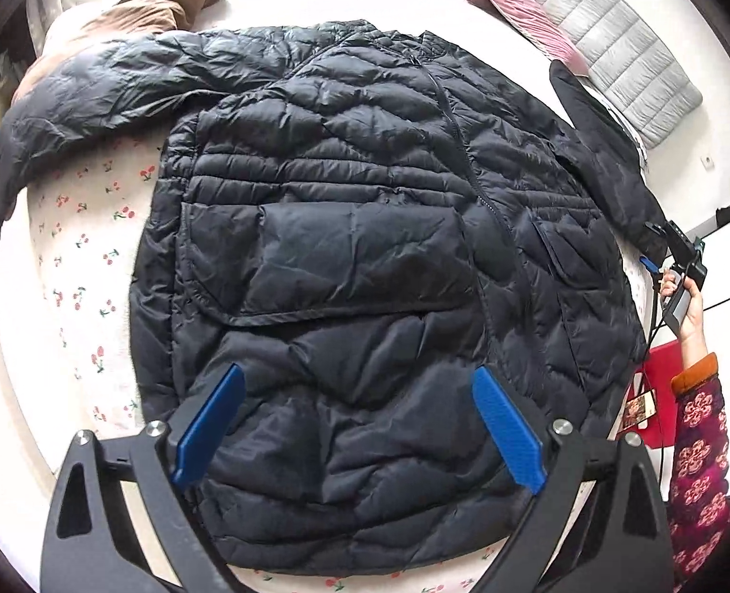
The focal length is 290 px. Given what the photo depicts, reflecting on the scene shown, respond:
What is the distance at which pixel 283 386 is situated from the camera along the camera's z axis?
0.152 metres

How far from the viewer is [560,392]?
0.203 m

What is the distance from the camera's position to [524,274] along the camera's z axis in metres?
0.224

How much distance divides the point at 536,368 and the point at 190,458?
23.1 centimetres

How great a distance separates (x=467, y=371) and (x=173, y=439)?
16.9 cm

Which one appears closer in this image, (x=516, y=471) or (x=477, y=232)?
(x=516, y=471)

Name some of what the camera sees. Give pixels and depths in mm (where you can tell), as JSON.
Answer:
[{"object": "brown garment", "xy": [129, 20]}, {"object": "cherry-print sheet", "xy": [82, 253]}, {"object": "large black quilted puffer jacket", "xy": [369, 235], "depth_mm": 175}]

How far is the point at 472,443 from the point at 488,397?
0.293 ft

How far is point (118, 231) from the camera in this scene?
0.152 metres

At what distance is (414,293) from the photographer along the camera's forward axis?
0.593 ft

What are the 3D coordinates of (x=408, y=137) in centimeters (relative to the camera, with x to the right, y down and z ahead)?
(3.9, -14.3, 23.7)

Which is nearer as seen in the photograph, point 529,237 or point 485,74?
point 529,237

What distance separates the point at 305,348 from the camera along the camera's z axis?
15.9 centimetres

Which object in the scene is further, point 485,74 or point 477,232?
point 485,74

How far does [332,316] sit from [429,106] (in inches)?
10.10

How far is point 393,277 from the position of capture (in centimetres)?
17.6

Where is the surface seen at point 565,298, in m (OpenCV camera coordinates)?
(0.186, 0.002, 0.229)

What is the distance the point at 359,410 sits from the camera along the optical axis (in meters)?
0.161
